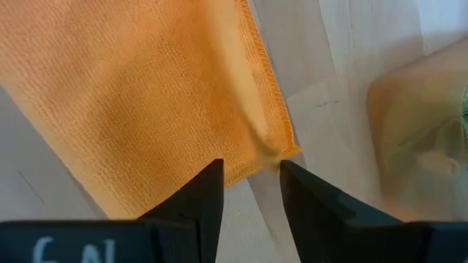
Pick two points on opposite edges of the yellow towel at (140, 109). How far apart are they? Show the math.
True span: about 15.0 cm
Edges: (20, 109), (285, 109)
Span in pixels = 285 - 20 = 265 px
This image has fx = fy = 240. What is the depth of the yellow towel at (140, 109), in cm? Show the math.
Depth = focal length * true span / span in pixels = 240 * 15.0 / 265 = 13.6 cm
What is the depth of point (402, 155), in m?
0.183
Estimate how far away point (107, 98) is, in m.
0.128
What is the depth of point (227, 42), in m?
0.146
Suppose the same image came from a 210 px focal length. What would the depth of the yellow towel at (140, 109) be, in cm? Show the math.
Depth = focal length * true span / span in pixels = 210 * 15.0 / 265 = 11.9 cm
